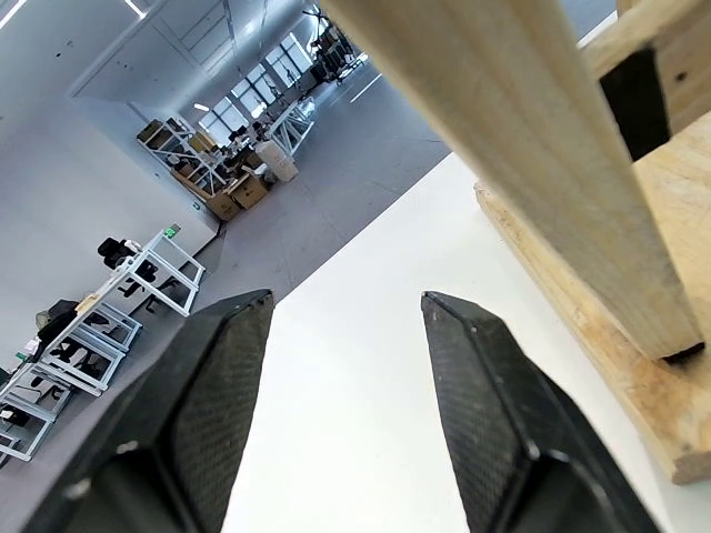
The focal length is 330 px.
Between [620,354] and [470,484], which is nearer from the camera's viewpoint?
[470,484]

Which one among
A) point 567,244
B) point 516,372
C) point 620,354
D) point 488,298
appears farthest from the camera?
point 488,298

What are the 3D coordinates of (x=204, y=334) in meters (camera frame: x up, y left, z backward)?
(-0.010, 0.030, -0.068)

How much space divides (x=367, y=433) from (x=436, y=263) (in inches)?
6.06

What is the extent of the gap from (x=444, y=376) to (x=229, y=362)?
0.050 metres

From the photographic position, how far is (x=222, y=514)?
6.9cm

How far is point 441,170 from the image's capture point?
0.415 metres

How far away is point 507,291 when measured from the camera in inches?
9.14

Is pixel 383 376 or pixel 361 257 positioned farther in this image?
pixel 361 257

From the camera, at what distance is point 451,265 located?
0.934 feet

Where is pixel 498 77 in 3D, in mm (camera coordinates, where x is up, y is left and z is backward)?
(40, -28, -66)

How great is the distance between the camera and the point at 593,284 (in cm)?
10.4

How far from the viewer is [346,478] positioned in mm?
214

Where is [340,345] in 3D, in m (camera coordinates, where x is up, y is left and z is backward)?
(-0.057, 0.014, -0.307)

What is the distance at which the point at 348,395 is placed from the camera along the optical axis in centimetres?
25.9

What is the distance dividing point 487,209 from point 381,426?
0.611 feet

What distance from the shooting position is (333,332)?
0.327 meters

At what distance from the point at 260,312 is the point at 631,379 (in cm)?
14.7

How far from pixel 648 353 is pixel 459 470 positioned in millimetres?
107

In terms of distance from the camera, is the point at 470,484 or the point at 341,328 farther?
the point at 341,328

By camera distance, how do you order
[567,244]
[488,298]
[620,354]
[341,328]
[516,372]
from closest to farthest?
1. [516,372]
2. [567,244]
3. [620,354]
4. [488,298]
5. [341,328]

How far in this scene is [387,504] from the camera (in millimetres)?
187

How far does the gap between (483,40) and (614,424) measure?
0.160 metres
